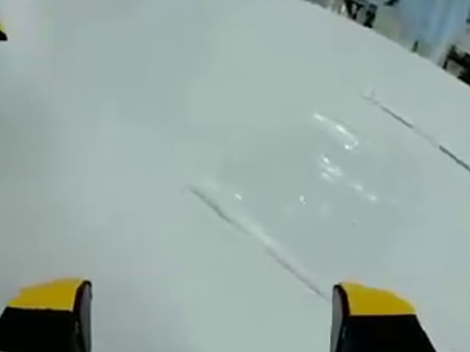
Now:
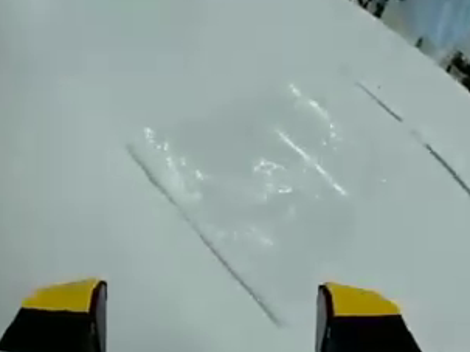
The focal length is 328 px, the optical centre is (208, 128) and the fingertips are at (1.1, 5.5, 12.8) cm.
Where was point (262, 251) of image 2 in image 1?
[321, 261]
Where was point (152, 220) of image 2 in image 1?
[229, 250]
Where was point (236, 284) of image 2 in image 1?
[307, 291]
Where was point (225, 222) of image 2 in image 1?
[287, 241]
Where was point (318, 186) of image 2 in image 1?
[355, 199]
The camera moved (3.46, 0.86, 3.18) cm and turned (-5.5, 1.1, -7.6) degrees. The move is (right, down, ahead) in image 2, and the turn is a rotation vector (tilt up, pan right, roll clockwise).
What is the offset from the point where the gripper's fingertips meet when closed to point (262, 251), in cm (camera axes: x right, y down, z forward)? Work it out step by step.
Match in image 1: (321, 261)
Lens distortion: too large to triangulate
Depth by eye ~ 20.3 cm
Right of the camera ~ 3.6 cm
Down from the camera ~ 8.1 cm
From the fingertips = (right, down, depth) - fingertips = (3.6, 8.1, 20.3) - (1.1, 5.5, 12.8) = (2.5, 2.6, 7.5) cm
Is that point where the fingertips would close? no
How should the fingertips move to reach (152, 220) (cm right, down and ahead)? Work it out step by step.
Match in image 1: (229, 250)
Lens distortion: small
Corrected for the turn = (229, 250) rotated by (5.5, -1.1, 7.6) degrees = (208, 217)
Shift in x = 208 - 152 = 56 px
Pixels from centre = 208 - 208 = 0 px
Depth = (focal length * move right - pixels from centre * move ahead) / shift = (328 * 3.46 - 0 * 3.18) / 56 = (1134.88 - 0) / 56 = 1134.88 / 56 = 20.3 cm
Right of the camera ~ -3.6 cm
Down from the camera ~ 5.9 cm
From the fingertips = (right, down, depth) - fingertips = (-3.6, 5.9, 20.3) - (1.1, 5.5, 12.8) = (-4.7, 0.4, 7.5) cm
Is that point where the fingertips would close? no
